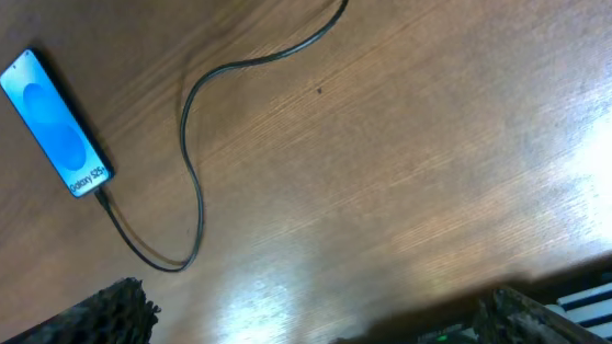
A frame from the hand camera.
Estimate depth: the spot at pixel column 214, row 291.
0.415 m
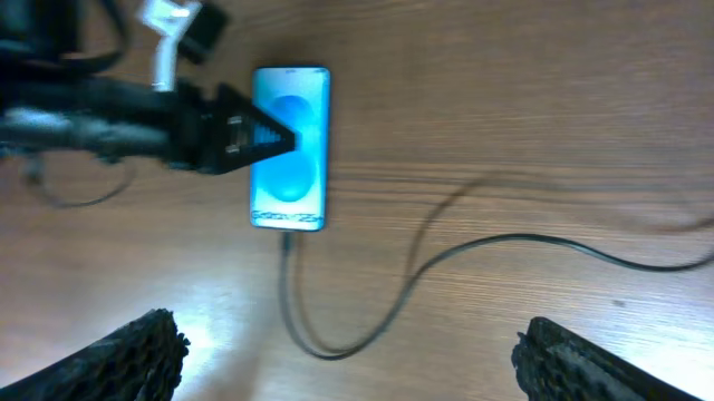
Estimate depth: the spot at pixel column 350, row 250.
0.355 m
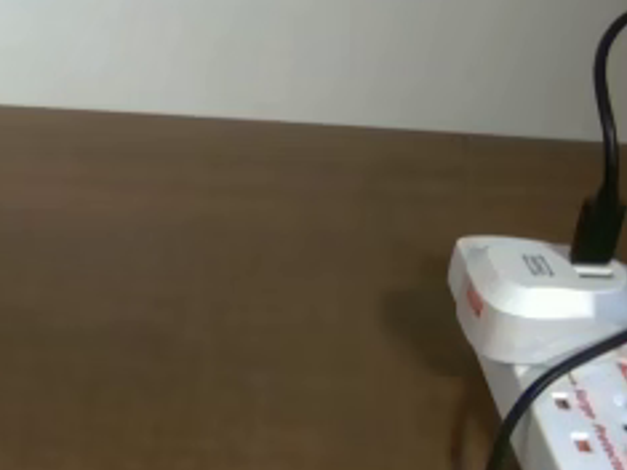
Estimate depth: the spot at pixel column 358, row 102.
0.635 m
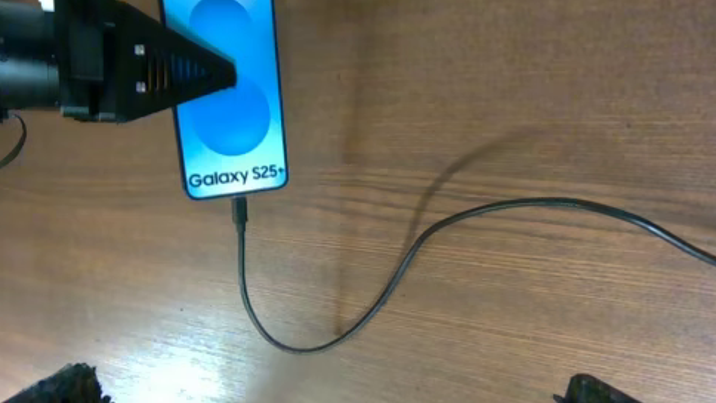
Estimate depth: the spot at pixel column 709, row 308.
0.277 m
